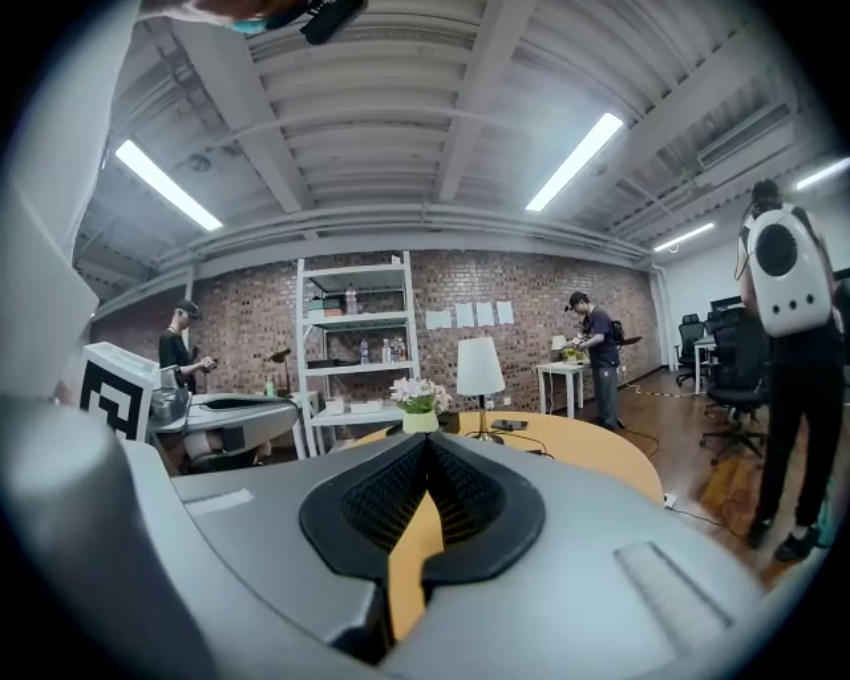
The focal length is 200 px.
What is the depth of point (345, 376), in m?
2.08
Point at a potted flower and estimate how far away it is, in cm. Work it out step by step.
Location: (417, 397)
Edges: (397, 405), (448, 405)
Size in pixels = 448 - 397 = 51 px
Real size ~ 18.1 cm
Distance = focal length * real size / size in pixels = 200 * 18.1 / 51 = 71.0 cm
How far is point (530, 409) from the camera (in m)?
2.36
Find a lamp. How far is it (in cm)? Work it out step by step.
Location: (480, 372)
Edges: (457, 389), (502, 389)
Size in pixels = 502 - 457 = 45 px
Real size ~ 13.9 cm
Distance = focal length * real size / size in pixels = 200 * 13.9 / 45 = 61.8 cm
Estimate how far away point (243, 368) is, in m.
1.92
